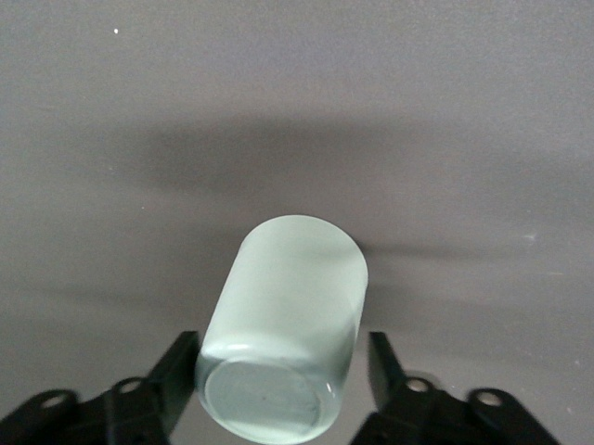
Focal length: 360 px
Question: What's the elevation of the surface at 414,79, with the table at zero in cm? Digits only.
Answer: 0.0

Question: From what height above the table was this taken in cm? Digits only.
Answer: 16.8

